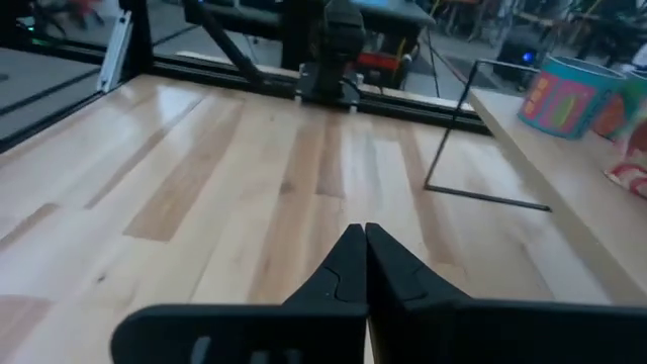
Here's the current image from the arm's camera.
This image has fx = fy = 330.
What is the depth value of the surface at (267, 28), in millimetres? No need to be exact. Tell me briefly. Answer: About 979 millimeters.
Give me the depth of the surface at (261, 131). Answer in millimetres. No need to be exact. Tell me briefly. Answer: Estimated at 530 millimeters.
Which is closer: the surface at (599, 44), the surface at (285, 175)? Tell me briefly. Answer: That's the surface at (285, 175).
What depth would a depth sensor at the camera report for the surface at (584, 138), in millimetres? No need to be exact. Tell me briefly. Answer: The surface at (584, 138) sits about 313 millimeters away.
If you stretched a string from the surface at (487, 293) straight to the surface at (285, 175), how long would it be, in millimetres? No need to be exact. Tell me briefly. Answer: roughly 274 millimeters
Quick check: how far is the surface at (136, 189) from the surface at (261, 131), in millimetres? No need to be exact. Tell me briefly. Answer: ~214 millimeters
